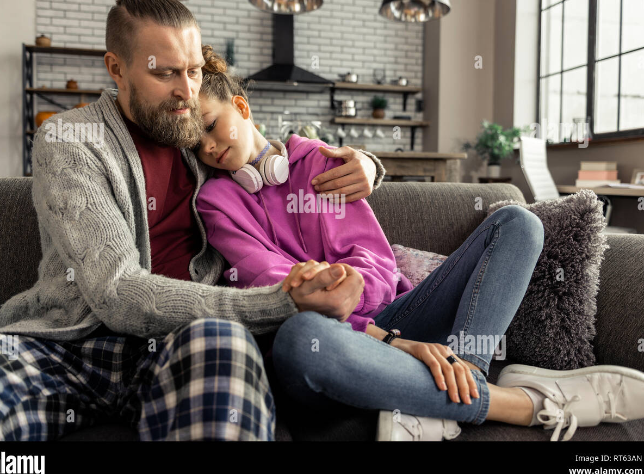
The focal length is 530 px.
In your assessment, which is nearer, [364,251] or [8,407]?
[8,407]

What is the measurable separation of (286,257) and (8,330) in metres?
0.63

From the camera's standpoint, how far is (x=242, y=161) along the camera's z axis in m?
1.34

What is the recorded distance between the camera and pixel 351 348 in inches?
37.8

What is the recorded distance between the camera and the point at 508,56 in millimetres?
5458

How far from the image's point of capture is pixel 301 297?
986 millimetres

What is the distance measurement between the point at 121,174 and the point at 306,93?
487 cm

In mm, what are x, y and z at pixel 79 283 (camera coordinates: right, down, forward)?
(-464, 89, 1006)

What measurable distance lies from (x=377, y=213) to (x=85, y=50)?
4488 millimetres

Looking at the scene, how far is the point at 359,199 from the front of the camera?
4.66 ft

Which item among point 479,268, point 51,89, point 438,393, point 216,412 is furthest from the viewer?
point 51,89

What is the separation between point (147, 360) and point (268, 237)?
0.48 metres

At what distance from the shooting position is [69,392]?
101cm

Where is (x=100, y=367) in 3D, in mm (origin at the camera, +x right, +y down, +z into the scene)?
(-451, 266, 1072)

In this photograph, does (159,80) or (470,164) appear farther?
(470,164)

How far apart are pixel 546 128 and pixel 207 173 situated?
4.65m

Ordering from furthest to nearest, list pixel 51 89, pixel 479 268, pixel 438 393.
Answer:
pixel 51 89 → pixel 479 268 → pixel 438 393

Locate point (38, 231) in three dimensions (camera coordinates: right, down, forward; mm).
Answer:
(-789, -15, 1460)

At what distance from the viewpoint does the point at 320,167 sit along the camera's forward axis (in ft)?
4.72

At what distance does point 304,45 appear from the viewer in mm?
5723

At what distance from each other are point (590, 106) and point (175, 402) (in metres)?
4.86

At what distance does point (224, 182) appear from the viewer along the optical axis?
1376 millimetres

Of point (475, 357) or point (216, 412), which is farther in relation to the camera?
point (475, 357)
